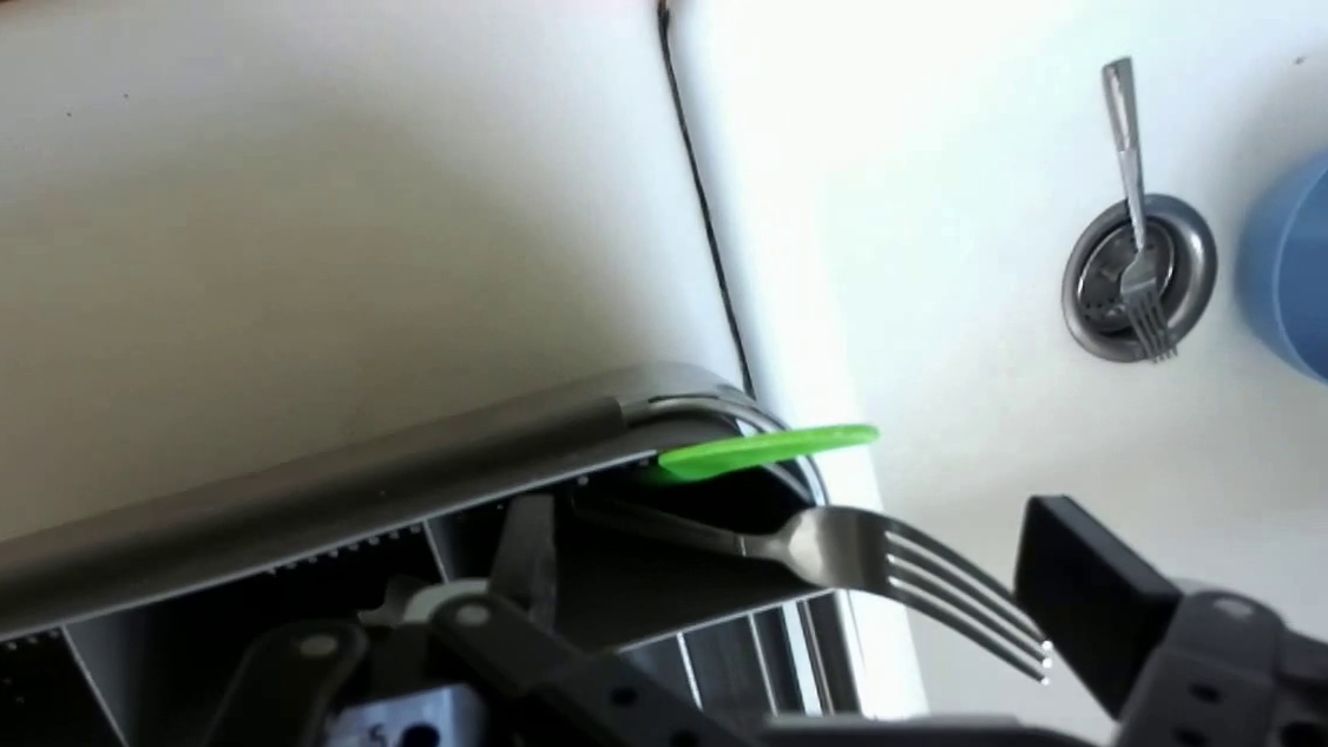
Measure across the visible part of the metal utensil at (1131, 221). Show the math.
True size ≈ 20.5 cm
Endpoints: (1107, 64), (1154, 360)
Size in the image = √((1154 − 1107)² + (360 − 64)²) = 300 px
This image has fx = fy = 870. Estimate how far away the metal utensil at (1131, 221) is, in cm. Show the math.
Depth = focal length × true size / size in the image = 870 × 20.5 / 300 = 59.5 cm
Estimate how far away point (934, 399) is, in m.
0.591
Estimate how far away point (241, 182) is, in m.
0.339
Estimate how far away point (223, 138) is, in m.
0.334
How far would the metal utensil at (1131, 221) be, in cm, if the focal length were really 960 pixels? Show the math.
Depth = focal length × true size / size in the image = 960 × 20.5 / 300 = 65.6 cm
